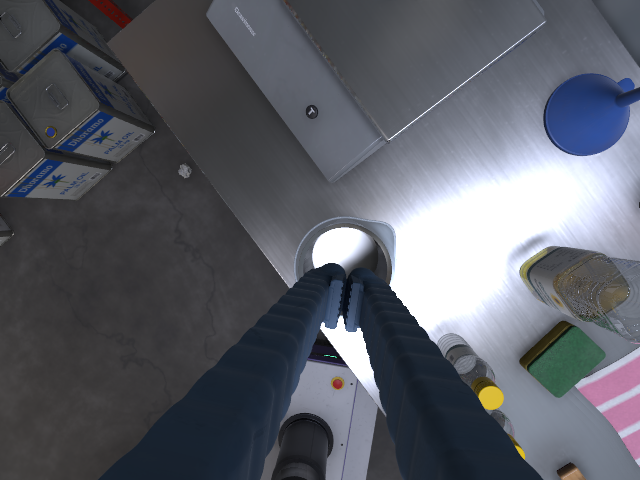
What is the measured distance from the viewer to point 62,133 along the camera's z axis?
3.821 feet

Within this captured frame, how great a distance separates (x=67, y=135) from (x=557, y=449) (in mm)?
1477

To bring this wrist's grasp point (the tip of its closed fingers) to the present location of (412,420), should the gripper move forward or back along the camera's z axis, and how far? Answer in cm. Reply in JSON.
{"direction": "back", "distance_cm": 18.5}

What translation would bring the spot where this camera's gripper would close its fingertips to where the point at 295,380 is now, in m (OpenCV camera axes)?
(-0.031, 0.015, -0.141)

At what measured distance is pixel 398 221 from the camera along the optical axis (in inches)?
21.79

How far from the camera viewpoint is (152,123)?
1.481m

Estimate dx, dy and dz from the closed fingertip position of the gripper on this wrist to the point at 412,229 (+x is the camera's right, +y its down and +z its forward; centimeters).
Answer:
(12.1, -6.2, 25.4)

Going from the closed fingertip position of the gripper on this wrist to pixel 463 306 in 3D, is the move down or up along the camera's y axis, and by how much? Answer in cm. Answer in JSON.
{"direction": "down", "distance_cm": 5.6}

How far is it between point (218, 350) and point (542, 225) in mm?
1347

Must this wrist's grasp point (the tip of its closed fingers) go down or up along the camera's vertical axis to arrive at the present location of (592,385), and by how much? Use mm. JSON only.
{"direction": "down", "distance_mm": 176}

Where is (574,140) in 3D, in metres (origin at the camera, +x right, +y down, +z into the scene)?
(0.357, -0.140, 0.507)

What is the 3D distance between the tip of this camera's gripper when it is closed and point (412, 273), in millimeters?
287

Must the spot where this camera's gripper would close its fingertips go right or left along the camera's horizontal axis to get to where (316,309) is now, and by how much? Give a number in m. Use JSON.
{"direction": "left", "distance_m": 0.022}

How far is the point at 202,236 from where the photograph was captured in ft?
4.929

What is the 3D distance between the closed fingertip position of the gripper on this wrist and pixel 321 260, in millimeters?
233

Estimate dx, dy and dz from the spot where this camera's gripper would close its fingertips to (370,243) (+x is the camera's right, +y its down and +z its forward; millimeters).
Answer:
(53, -41, 225)

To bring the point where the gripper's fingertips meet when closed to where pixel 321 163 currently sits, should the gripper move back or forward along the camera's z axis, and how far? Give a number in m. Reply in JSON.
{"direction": "forward", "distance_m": 0.213}

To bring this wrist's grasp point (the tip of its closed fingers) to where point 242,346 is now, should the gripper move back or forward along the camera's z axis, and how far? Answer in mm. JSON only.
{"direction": "back", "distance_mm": 168}

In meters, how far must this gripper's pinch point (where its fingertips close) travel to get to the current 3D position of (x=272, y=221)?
0.294

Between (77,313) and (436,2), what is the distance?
1.753m
